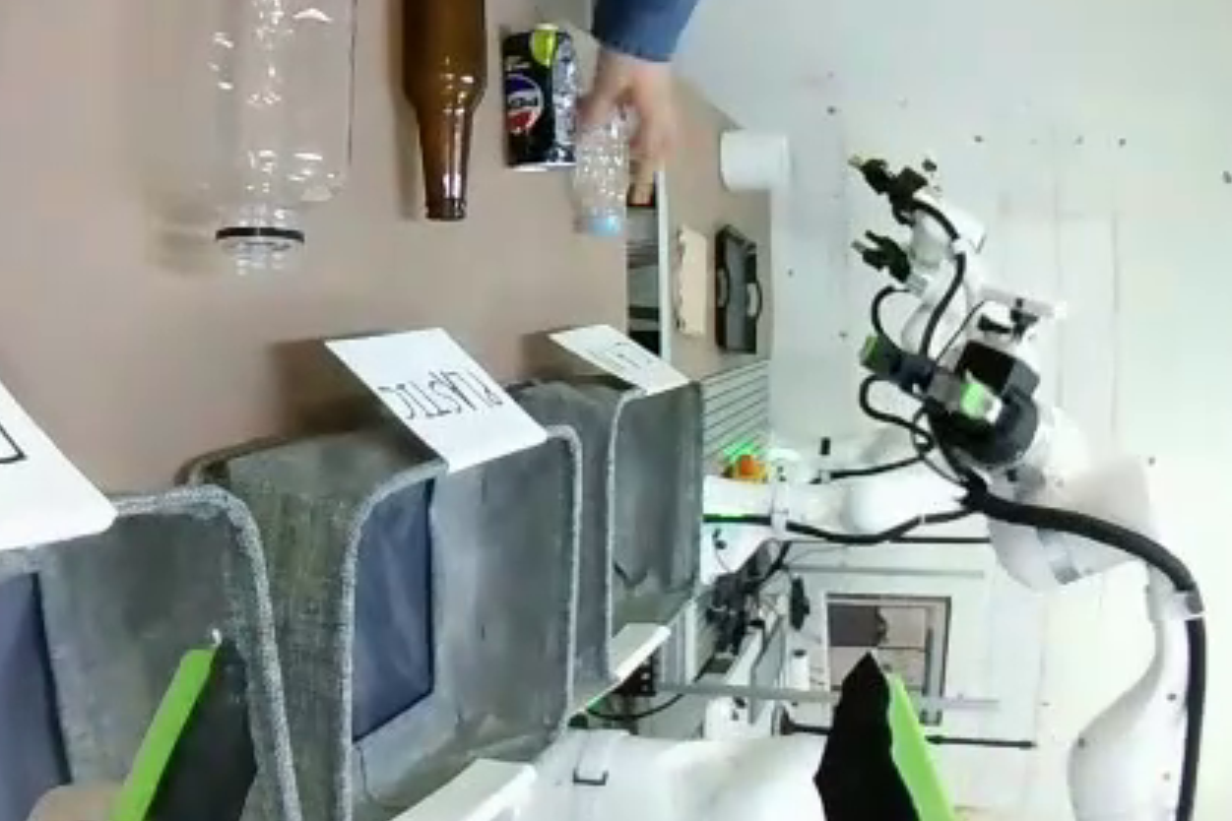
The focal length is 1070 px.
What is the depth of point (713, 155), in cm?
228.5
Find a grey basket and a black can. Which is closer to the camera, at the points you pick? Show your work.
Grey basket: pixel (506, 518), depth ≈ 71.9 cm
Black can: pixel (539, 60), depth ≈ 79.9 cm
Depths: 71.9 < 79.9
Closer to the camera: grey basket
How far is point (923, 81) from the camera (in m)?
3.422
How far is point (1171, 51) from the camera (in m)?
2.948
